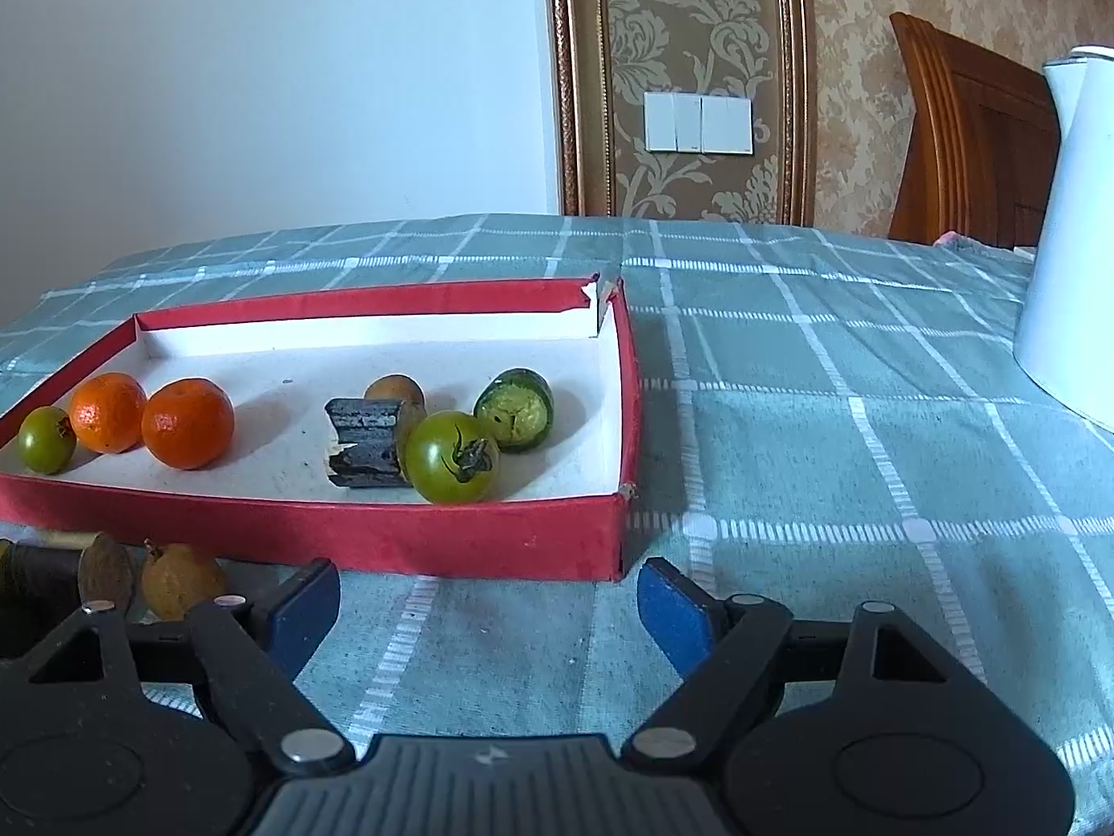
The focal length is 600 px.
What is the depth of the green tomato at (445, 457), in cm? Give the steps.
Actual size ≈ 3.3 cm
Opposite edges: (405, 460), (498, 454)
Size in pixels = √((498 − 405)² + (460 − 454)²) = 93 px
Depth = focal length × actual size / size in pixels = 600 × 3.3 / 93 = 21.3 cm
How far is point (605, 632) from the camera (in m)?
0.165
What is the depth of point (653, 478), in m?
0.226
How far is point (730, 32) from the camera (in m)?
0.686
